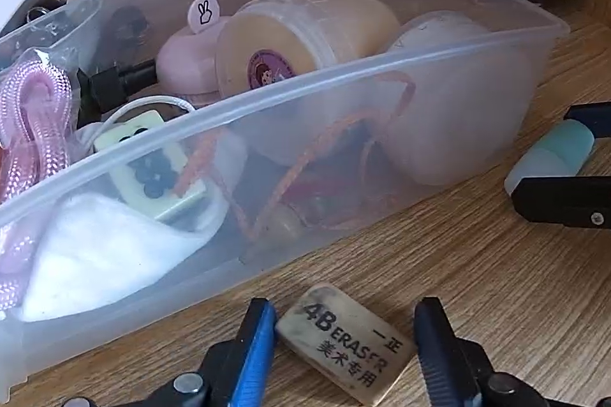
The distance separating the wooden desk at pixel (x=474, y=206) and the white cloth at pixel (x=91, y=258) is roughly 14 cm.
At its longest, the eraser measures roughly 4 cm.
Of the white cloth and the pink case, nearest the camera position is the white cloth.
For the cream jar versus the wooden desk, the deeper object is the wooden desk.
